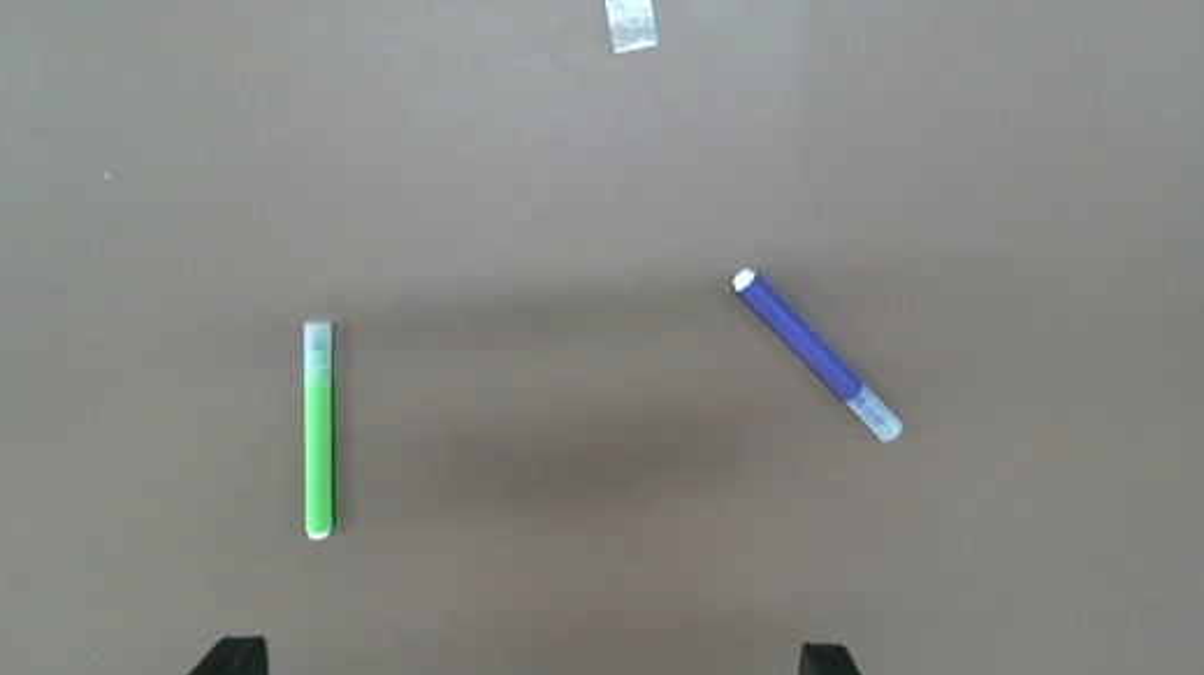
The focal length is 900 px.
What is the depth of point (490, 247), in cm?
50.7
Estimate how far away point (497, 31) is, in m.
0.482
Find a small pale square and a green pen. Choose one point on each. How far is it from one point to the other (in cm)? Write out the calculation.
Small pale square: pixel (632, 24), depth ~ 48.0 cm
Green pen: pixel (318, 430), depth ~ 52.6 cm
Gap in the image plane ~ 28.7 cm
Depth gap = 52.6 - 48.0 = 4.6 cm
Total distance = sqrt(gap in the image plane**2 + depth gap**2) = sqrt(28.7**2 + 4.6**2) = 29.1 cm
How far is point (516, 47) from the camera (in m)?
0.484
